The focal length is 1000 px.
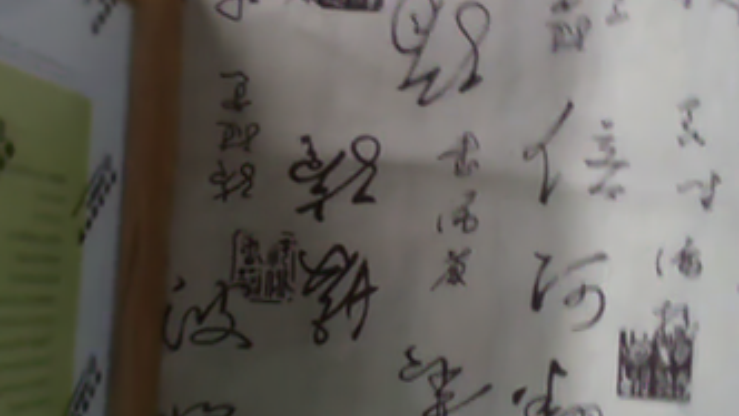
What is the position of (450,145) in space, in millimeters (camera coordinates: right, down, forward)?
(35, -27, 436)

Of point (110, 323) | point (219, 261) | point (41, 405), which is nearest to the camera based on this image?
point (41, 405)

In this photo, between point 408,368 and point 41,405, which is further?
point 408,368

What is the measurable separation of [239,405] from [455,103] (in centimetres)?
16.1

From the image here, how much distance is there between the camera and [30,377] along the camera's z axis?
13.10 inches

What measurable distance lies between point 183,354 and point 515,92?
0.600 ft

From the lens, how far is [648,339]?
43.8cm

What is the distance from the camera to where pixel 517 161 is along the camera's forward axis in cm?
43.6

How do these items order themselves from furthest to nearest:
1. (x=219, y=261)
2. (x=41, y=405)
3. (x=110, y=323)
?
1. (x=219, y=261)
2. (x=110, y=323)
3. (x=41, y=405)

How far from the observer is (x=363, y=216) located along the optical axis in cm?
43.5

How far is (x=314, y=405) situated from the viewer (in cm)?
42.8

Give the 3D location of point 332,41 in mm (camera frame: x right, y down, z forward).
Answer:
(-16, -73, 439)

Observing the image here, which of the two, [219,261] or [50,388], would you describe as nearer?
[50,388]

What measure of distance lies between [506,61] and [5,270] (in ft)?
0.765

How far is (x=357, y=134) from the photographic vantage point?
1.429 feet

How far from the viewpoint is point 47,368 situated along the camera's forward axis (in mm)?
346

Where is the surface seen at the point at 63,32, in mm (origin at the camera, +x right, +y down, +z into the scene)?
(-108, -62, 349)

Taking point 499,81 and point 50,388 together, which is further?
point 499,81

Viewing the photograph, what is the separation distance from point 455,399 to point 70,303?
0.169m

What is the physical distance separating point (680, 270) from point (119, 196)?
23.9 centimetres

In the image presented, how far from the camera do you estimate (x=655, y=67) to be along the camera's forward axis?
44.6cm

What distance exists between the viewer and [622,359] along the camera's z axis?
43.7 cm

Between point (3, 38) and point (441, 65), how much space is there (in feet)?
0.646
